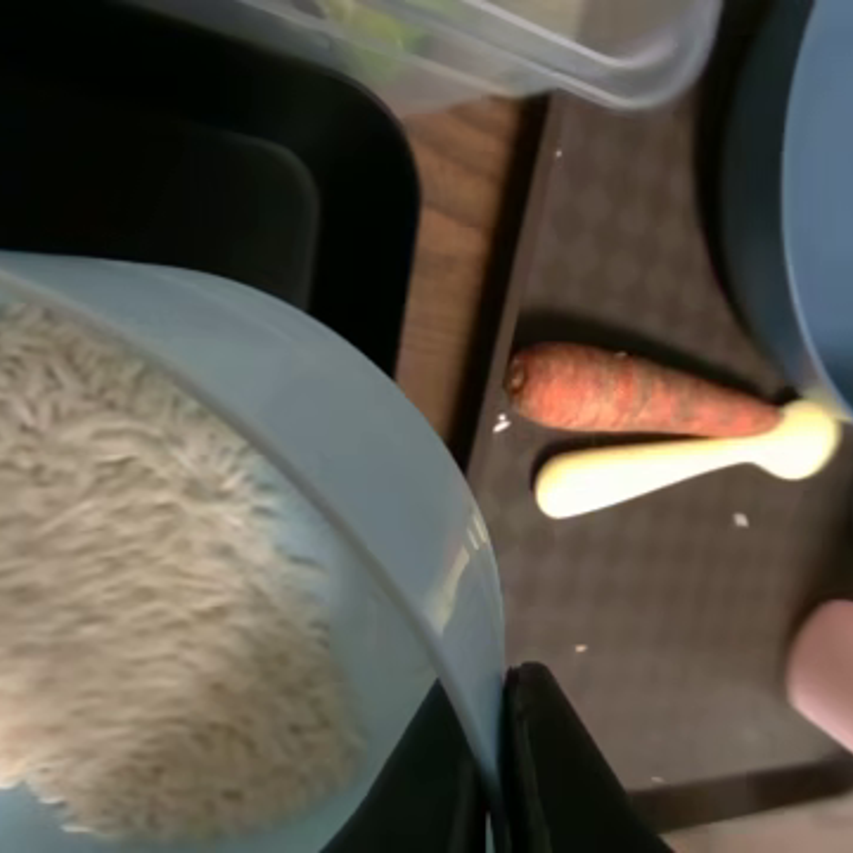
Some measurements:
A grasp on the carrot requires a jaw opening of about 22 mm.
As far as I can tell, the carrot is 233 mm from the camera.
